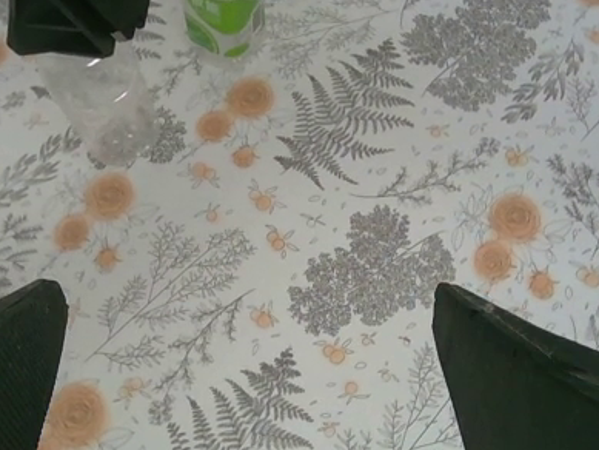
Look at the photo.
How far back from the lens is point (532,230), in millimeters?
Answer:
About 489 mm
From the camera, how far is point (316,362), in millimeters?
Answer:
About 448 mm
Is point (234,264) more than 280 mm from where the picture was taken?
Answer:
Yes
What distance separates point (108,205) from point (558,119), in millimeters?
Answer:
About 381 mm
